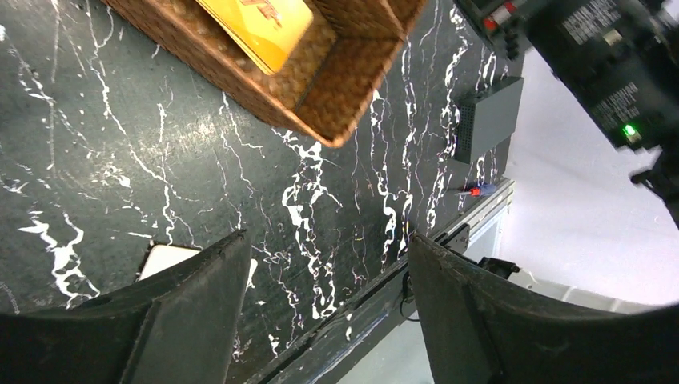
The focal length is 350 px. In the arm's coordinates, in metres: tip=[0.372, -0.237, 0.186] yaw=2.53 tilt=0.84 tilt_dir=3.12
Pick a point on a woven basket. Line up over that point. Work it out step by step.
Woven basket: at (310, 100)
Spot straight below the gripper: (178, 147)
Gap right in the image ≈ 0.111 m
Gap up in the image ≈ 0.024 m
Image right, in the arm's axes = (cos(yaw), sin(yaw)) = (cos(2.53), sin(2.53)) = (-0.819, 0.574)
Image up, in the arm's axes = (-sin(yaw), cos(yaw)) = (-0.574, -0.819)
Move = gap right · image right + gap up · image up = 0.111 · (-0.819, 0.574) + 0.024 · (-0.574, -0.819) = (-0.105, 0.044) m
New position = tip + move = (0.372, -0.237) + (-0.105, 0.044) = (0.267, -0.193) m
Distance to move = √((-0.105)² + 0.044²) = 0.114 m
Already lined up (within 0.02 m)? 0.114 ≥ 0.02, so no
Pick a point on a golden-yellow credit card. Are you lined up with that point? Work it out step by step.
Golden-yellow credit card: at (265, 24)
Spot straight below the gripper: (178, 147)
Gap right in the image ≈ 0.061 m
Gap up in the image ≈ 0.084 m
Image right, in the arm's axes = (cos(yaw), sin(yaw)) = (cos(2.53), sin(2.53)) = (-0.819, 0.574)
Image up, in the arm's axes = (-sin(yaw), cos(yaw)) = (-0.574, -0.819)
Move = gap right · image right + gap up · image up = 0.061 · (-0.819, 0.574) + 0.084 · (-0.574, -0.819) = (-0.098, -0.034) m
New position = tip + move = (0.372, -0.237) + (-0.098, -0.034) = (0.274, -0.271) m
Distance to move = √((-0.098)² + (-0.034)²) = 0.104 m
Lined up (within 0.02 m)? 0.104 ≥ 0.02, so no
